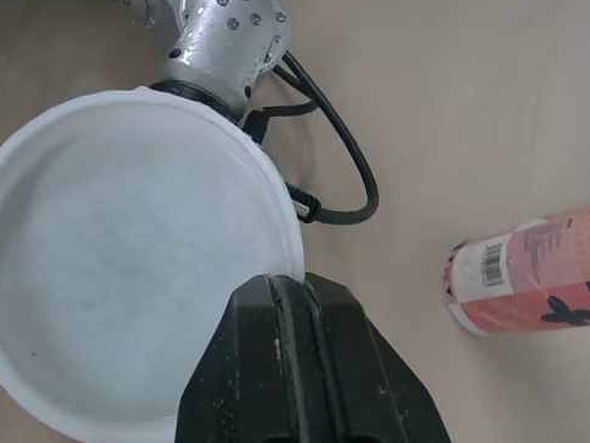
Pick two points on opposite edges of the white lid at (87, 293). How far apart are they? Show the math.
Physical size ≈ 7.1 cm
Edges: (10, 393), (223, 119)
Apparent size = √((223 − 10)² + (393 − 119)²) = 347 px
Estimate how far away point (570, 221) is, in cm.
26.2
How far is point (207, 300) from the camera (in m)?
0.114
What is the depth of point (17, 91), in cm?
24.9
